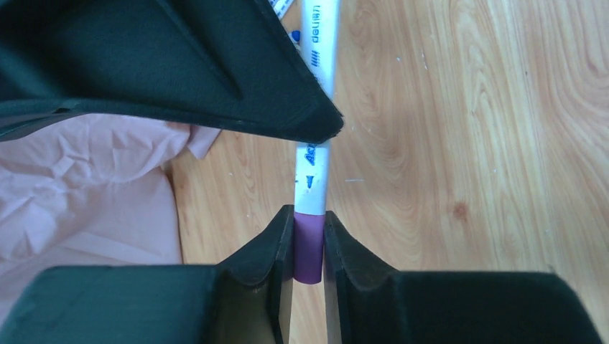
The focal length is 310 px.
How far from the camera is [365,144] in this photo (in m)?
0.31

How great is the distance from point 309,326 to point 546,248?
29.2 cm

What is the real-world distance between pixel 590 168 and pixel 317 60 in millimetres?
217

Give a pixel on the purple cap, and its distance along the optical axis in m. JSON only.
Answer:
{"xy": [309, 251], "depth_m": 0.121}

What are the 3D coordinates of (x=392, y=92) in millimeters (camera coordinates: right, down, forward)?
(75, -75, 280)

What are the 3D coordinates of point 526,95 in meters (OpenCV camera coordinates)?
(0.156, -0.057, 0.221)

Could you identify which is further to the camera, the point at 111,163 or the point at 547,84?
the point at 111,163

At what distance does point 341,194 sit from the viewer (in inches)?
13.22

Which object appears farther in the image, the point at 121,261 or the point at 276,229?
the point at 121,261

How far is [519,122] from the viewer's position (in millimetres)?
227

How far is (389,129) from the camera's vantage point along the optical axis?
28.8 cm

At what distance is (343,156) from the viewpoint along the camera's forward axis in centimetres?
32.4

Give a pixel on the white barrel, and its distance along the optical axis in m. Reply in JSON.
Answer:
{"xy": [314, 183], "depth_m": 0.117}

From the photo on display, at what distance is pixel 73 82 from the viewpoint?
0.267ft

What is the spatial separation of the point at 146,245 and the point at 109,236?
0.198ft

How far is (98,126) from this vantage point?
0.36 m

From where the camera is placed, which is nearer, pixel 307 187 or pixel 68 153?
pixel 307 187

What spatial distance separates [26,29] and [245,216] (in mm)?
380

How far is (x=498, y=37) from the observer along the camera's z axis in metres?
0.22
